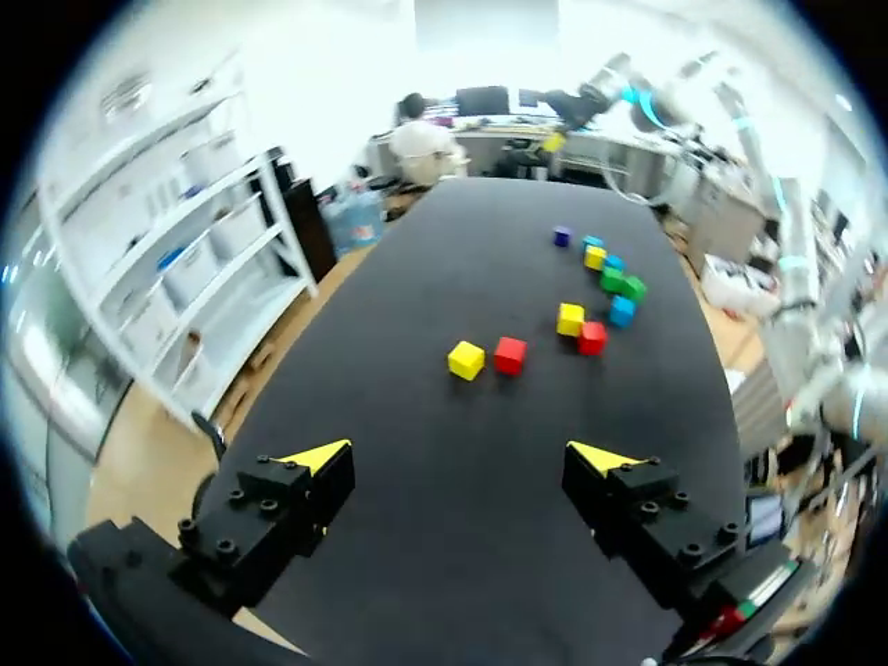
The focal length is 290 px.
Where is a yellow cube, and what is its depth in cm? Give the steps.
Position in the image: (466, 357)
Edge pixels: (450, 352), (480, 367)
Apparent span = √((480 − 450)² + (367 − 352)²) = 34 px
True span ≈ 4.0 cm
Distance from the camera = focal length × true span / apparent span = 290 × 4.0 / 34 = 34.1 cm
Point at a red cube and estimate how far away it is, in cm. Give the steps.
Position in the image: (509, 353)
Edge pixels: (506, 373), (513, 338)
Apparent span = √((513 − 506)² + (373 − 338)²) = 36 px
True span ≈ 4.4 cm
Distance from the camera = focal length × true span / apparent span = 290 × 4.4 / 36 = 35.4 cm
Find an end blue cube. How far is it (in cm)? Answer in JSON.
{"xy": [562, 235], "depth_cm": 53.2}
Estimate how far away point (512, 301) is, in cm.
44.7
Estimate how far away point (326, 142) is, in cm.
191.7
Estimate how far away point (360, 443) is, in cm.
30.7
